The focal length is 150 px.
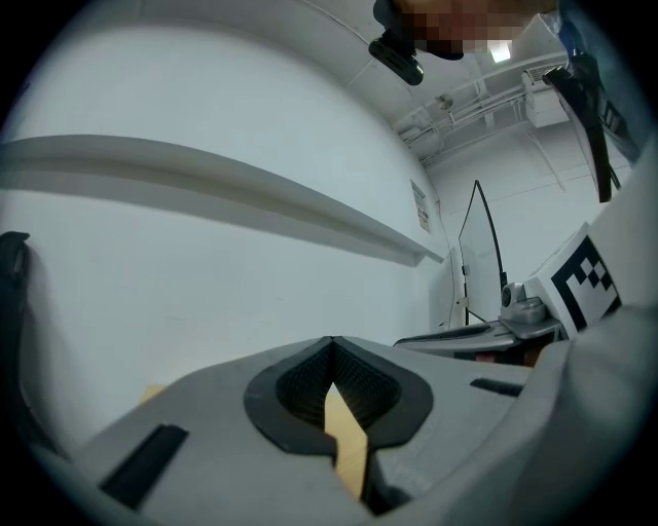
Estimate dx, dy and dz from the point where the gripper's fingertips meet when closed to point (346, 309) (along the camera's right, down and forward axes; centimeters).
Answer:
(8.7, 21.0, 71.5)

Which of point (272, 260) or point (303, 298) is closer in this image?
point (272, 260)

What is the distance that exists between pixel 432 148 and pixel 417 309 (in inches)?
90.04

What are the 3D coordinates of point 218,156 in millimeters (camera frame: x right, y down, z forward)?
(-357, -339, 379)

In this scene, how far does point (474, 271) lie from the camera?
115.7 cm

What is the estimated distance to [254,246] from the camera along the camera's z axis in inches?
22.79

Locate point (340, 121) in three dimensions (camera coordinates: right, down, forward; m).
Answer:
(0.075, -0.940, 0.829)

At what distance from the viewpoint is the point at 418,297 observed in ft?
4.631

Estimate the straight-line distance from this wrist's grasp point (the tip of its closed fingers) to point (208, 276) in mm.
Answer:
551

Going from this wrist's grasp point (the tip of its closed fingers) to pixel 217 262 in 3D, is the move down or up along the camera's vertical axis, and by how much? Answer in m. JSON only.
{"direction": "up", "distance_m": 0.051}

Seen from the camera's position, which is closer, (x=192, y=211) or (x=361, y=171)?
(x=192, y=211)

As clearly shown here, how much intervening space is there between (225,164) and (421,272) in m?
1.705

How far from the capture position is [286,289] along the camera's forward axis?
0.635 m

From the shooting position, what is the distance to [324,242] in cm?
80.0

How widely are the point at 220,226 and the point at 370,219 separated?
2.394 ft

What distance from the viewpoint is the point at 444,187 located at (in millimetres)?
1885

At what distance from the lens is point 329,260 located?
31.64 inches

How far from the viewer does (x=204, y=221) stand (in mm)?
467

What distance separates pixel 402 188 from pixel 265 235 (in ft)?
3.972

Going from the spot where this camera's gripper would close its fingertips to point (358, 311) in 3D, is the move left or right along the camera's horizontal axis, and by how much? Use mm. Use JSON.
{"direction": "right", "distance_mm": 160}

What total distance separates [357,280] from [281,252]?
483 millimetres

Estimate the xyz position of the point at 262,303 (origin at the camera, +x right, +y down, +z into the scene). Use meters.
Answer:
(-0.259, 0.162, 0.563)

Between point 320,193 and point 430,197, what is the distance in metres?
1.947

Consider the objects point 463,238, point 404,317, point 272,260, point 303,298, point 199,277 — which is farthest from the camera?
point 463,238

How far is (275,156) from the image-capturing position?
500 mm

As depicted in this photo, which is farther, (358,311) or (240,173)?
(358,311)

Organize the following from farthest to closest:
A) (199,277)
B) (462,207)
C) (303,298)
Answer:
(462,207) > (303,298) > (199,277)
